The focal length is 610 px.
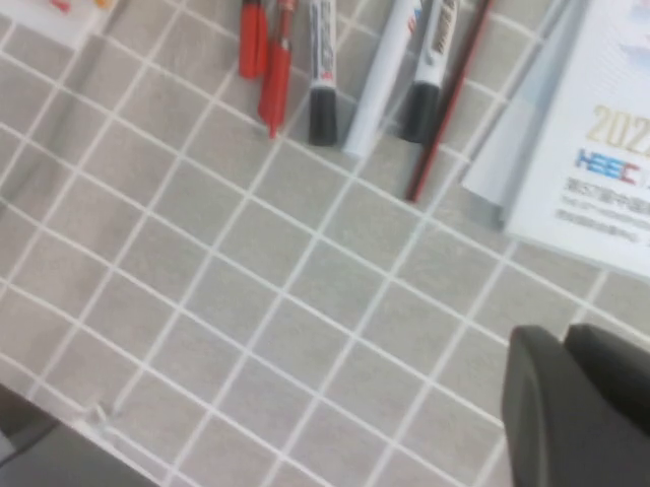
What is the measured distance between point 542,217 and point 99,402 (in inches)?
10.65

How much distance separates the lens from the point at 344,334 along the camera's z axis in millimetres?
346

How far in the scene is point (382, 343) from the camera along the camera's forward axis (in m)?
0.34

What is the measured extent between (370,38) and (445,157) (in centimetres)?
8.3

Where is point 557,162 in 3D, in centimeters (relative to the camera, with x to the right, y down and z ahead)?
(12.6, -4.6, 32.3)

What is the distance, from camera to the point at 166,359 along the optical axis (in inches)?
14.12

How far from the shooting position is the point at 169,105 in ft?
1.22

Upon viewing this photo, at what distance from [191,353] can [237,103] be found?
15.0cm

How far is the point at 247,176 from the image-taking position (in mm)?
362

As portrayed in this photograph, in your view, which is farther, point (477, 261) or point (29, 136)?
point (29, 136)

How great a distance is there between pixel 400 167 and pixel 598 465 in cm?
28.7

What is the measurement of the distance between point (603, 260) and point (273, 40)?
219mm

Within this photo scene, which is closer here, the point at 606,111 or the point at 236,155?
the point at 606,111

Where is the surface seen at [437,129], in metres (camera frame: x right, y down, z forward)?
(0.068, -0.068, 0.346)

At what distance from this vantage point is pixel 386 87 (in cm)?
34.6

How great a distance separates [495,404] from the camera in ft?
1.09

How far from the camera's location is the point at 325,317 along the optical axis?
0.35 meters

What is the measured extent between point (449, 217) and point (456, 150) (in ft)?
0.13

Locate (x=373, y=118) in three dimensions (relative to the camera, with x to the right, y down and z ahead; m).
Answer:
(0.032, -0.075, 0.346)

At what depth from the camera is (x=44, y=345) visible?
369 mm

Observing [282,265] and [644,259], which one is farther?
[282,265]
